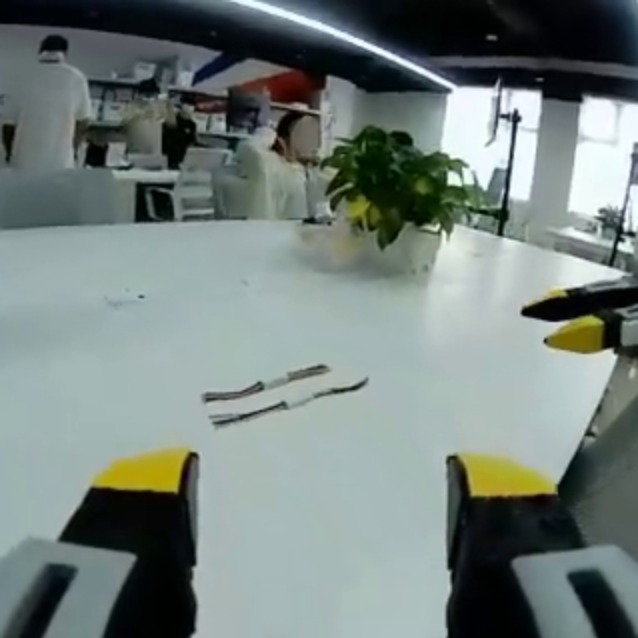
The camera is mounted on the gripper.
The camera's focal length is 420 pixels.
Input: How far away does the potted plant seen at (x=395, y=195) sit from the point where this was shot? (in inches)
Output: Somewhere near 35.4 in.
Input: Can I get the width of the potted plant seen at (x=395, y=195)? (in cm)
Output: I'd put it at 32.3 cm.
